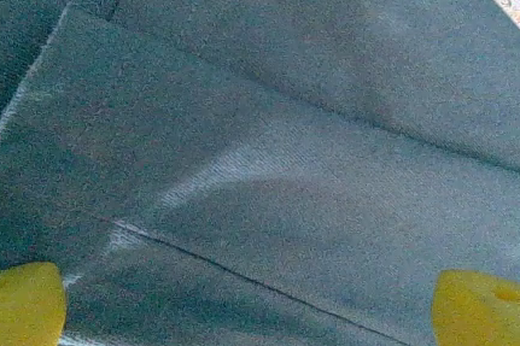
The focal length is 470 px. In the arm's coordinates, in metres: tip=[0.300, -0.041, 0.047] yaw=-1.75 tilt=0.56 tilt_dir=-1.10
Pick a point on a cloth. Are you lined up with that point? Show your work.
Cloth: at (206, 83)
Spot straight below the gripper: (194, 239)
Gap right in the image: about 0.004 m
Gap up in the image: about 0.040 m
Image right, in the arm's axes = (cos(yaw), sin(yaw)) = (cos(-1.75), sin(-1.75)) = (-0.178, -0.984)
Image up, in the arm's axes = (-sin(yaw), cos(yaw)) = (0.984, -0.178)
Move = gap right * image right + gap up * image up = 0.004 * (-0.178, -0.984) + 0.040 * (0.984, -0.178) = (0.039, -0.011) m
Target = tip + move = (0.300, -0.041) + (0.039, -0.011) = (0.339, -0.052) m
Length of the move = sqrt(0.039^2 + (-0.011)^2) = 0.041 m
Lined up (within 0.02 m)? 0.041 >= 0.02, so no
